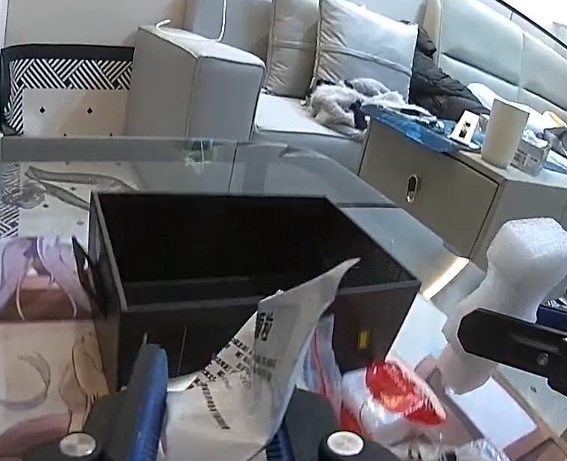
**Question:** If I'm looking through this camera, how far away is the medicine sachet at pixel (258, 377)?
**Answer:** In camera coordinates, the medicine sachet at pixel (258, 377) has a depth of 9.4 cm.

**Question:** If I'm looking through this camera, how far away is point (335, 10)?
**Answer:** In camera coordinates, point (335, 10) has a depth of 152.2 cm.

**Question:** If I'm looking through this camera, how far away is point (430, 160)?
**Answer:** In camera coordinates, point (430, 160) has a depth of 95.3 cm.

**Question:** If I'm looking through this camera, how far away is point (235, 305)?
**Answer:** In camera coordinates, point (235, 305) has a depth of 20.1 cm.

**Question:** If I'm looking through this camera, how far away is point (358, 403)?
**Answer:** In camera coordinates, point (358, 403) has a depth of 23.6 cm.

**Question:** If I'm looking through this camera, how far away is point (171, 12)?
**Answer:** In camera coordinates, point (171, 12) has a depth of 161.8 cm.

